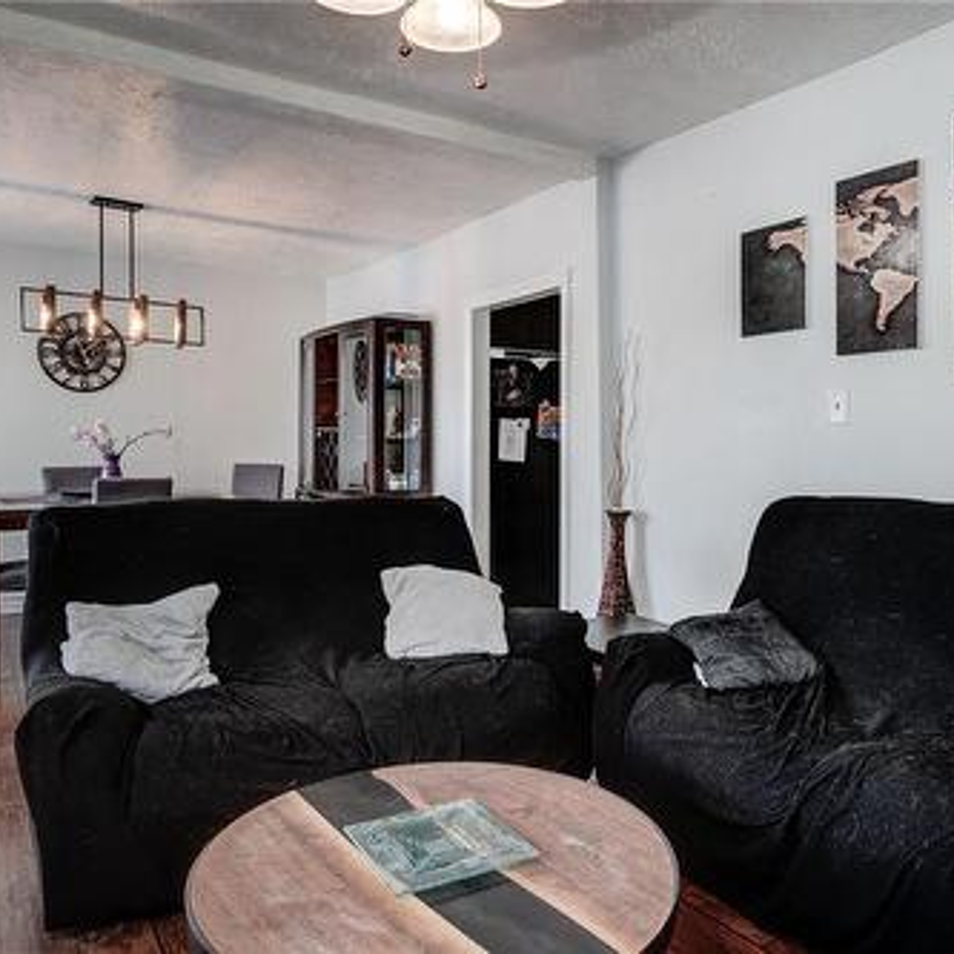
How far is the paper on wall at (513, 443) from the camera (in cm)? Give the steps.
Edges: (513, 418), (513, 463)
Real size ~ 26.3 cm
Size in the image = 463 - 418 = 45 px
Focal length ~ 860 px
Depth = focal length * real size / size in the image = 860 * 26.3 / 45 = 502.6 cm
